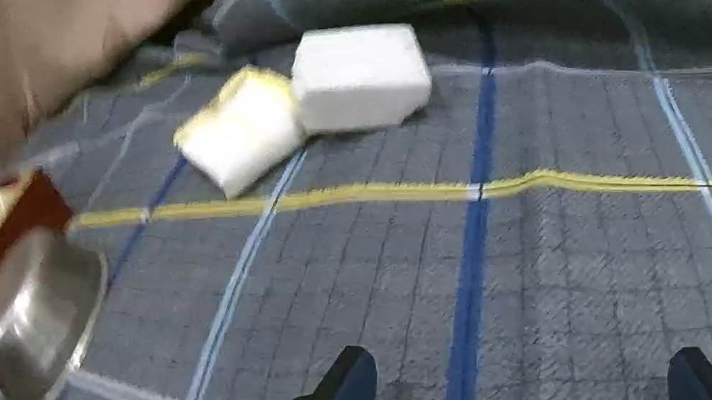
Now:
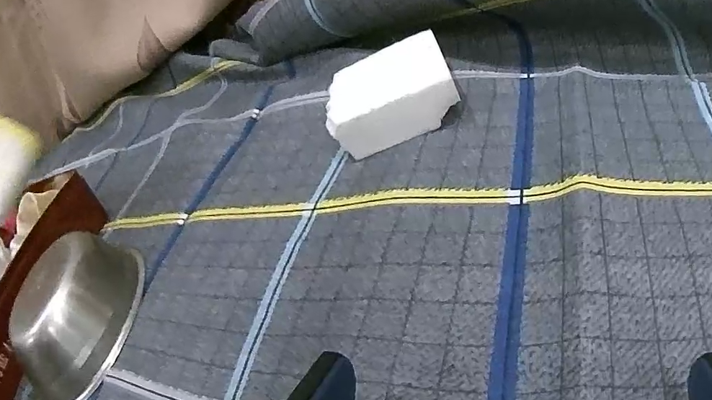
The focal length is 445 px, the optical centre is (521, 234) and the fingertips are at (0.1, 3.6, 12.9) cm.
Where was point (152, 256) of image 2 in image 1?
[114, 254]
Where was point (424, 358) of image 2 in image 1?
[385, 353]
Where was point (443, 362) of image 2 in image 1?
[403, 357]
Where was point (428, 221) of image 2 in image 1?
[388, 216]
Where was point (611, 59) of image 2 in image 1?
[574, 54]
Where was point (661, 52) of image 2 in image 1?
[624, 48]
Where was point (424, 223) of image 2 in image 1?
[384, 217]
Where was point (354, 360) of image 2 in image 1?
[315, 356]
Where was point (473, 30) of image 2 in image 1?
[435, 24]
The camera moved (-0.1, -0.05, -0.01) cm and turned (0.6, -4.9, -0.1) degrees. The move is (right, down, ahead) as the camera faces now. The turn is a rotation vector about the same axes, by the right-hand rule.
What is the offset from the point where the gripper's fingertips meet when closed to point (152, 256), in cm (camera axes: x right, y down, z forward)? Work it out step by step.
Match in image 1: (114, 254)
Lens distortion: too large to triangulate
Estimated depth ≈ 20.1 cm
Right of the camera ≈ -22.5 cm
Down from the camera ≈ 1.4 cm
Offset = (right, down, depth) - fingertips = (-22.5, 1.4, 20.1) - (0.1, 3.6, 12.9) = (-22.6, -2.2, 7.2) cm
Is that point where the fingertips would close? no
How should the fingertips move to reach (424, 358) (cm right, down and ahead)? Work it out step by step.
Match in image 1: (385, 353)
Lens distortion: small
Without the rotation = (385, 353) rotated by (-0.6, 4.9, 0.1) degrees = (425, 355)
Shift in y = 355 - 358 = -3 px, too small to triangulate
Estimated depth ≈ 14.4 cm
Right of the camera ≈ -3.3 cm
Down from the camera ≈ 4.2 cm
Offset = (right, down, depth) - fingertips = (-3.3, 4.2, 14.4) - (0.1, 3.6, 12.9) = (-3.4, 0.6, 1.5) cm
Is that point where the fingertips would close? maybe
